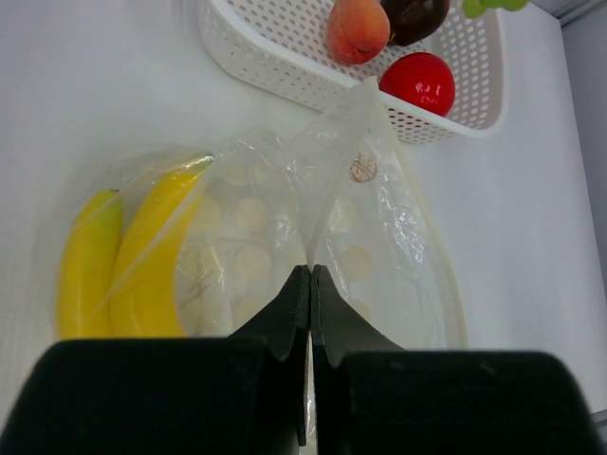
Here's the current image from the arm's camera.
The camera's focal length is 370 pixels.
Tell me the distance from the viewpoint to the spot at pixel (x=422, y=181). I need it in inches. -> 17.5 in.
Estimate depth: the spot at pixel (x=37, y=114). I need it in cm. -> 26.3 cm.
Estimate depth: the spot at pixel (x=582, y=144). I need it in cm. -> 67.3 cm.
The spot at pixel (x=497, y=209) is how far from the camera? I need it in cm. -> 50.7 cm.
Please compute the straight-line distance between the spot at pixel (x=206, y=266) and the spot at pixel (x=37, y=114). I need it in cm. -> 16.3 cm.
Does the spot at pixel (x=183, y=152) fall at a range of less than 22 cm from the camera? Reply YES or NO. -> NO.
